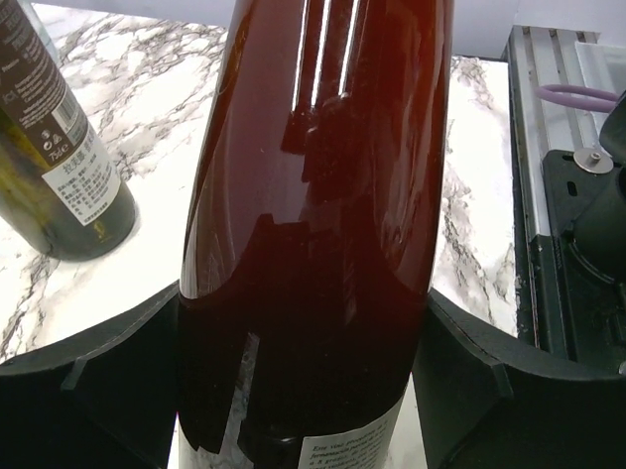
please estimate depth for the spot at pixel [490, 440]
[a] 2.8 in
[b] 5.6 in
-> [a]
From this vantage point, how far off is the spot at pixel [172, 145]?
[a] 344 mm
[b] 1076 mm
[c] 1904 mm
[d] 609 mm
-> [a]
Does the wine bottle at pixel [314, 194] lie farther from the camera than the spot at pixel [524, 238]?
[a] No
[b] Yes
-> [a]
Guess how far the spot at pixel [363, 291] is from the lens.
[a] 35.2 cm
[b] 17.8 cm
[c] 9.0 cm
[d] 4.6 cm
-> [c]
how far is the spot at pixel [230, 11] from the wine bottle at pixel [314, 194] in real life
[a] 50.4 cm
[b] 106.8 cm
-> [a]
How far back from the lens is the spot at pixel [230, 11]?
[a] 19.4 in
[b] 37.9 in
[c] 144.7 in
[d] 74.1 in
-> [a]
